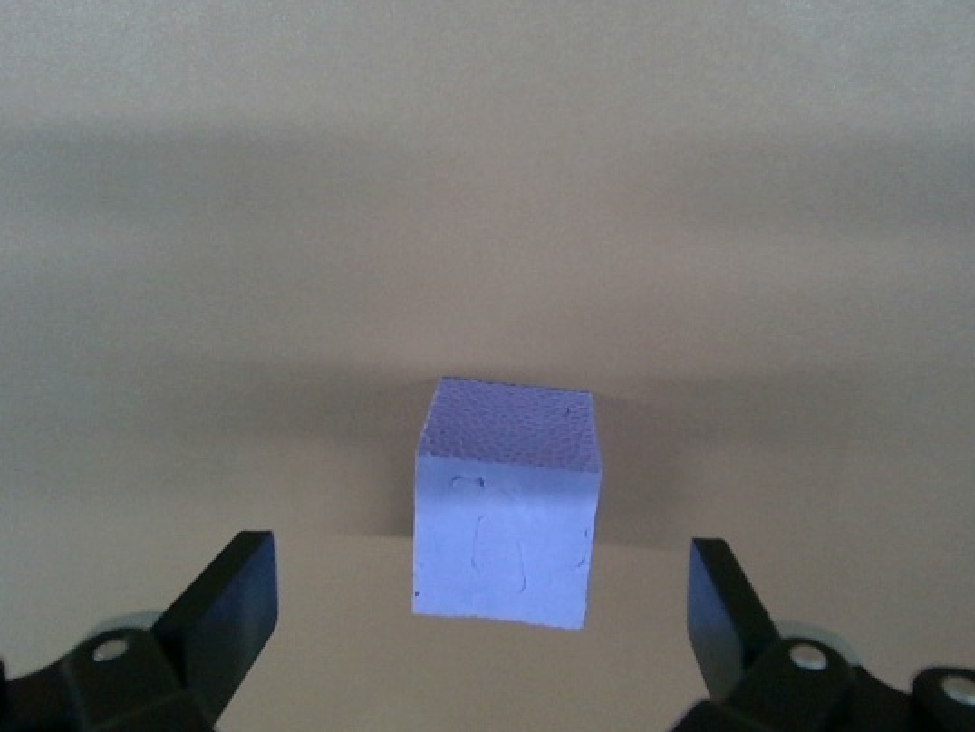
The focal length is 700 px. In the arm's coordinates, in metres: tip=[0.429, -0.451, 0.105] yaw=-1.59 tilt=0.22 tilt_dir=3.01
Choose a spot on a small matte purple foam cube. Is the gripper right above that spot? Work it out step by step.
Small matte purple foam cube: at (508, 453)
Where the gripper would land: (501, 433)
Gap right in the image ~ 0.003 m
Gap up in the image ~ -0.004 m
Image right, in the arm's axes = (cos(yaw), sin(yaw)) = (cos(-1.59), sin(-1.59)) = (-0.019, -1.000)
Image up, in the arm's axes = (-sin(yaw), cos(yaw)) = (1.000, -0.019)
Move = gap right * image right + gap up * image up = 0.003 * (-0.019, -1.000) + (-0.004) * (1.000, -0.019) = (-0.004, -0.003) m
Goal = tip + move = (0.429, -0.451) + (-0.004, -0.003) = (0.425, -0.454) m
Distance to move = sqrt((-0.004)**2 + (-0.003)**2) = 0.005 m
Lined up (within 0.02 m)? 0.005 < 0.02, so yes
